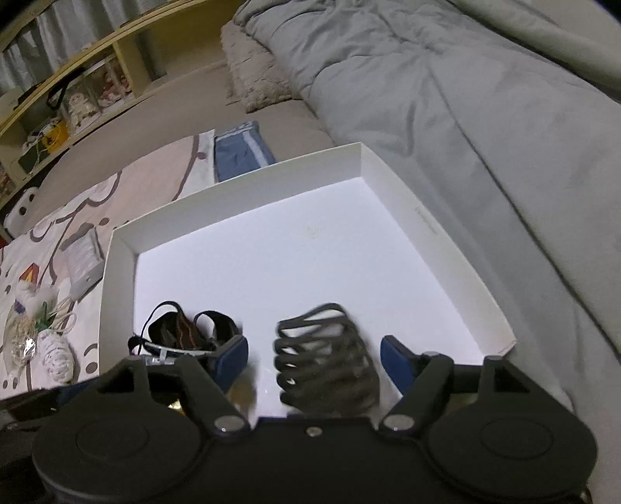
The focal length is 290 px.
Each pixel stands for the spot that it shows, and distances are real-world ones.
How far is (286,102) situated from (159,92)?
21.83 inches

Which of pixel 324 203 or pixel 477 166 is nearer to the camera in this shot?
pixel 477 166

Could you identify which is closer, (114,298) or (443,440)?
(443,440)

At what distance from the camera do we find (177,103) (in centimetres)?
64.9

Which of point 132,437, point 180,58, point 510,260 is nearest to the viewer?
point 132,437

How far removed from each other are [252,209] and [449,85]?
0.266m

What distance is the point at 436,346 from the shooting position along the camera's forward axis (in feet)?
0.727

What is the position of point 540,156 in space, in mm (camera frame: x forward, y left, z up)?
(159, -171, 86)

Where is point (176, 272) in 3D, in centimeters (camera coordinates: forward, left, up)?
(29.1, 15.4, -0.3)

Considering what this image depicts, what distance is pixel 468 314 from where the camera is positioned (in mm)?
220

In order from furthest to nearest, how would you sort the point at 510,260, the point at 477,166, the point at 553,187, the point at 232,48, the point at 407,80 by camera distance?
the point at 232,48, the point at 407,80, the point at 477,166, the point at 510,260, the point at 553,187

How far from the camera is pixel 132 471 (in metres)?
0.035

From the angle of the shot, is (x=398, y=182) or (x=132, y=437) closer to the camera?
(x=132, y=437)

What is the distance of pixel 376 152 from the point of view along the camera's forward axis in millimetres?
305

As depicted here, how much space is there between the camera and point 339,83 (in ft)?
1.161

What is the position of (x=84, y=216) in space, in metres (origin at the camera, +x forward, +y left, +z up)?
(0.399, 0.429, 0.097)

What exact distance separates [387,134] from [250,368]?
276mm

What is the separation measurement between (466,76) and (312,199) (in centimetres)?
23.0

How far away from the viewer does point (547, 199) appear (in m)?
0.155

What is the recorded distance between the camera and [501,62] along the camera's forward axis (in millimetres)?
205

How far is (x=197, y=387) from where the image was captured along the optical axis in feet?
0.228

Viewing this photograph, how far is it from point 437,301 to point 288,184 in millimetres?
207

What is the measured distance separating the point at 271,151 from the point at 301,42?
235 millimetres
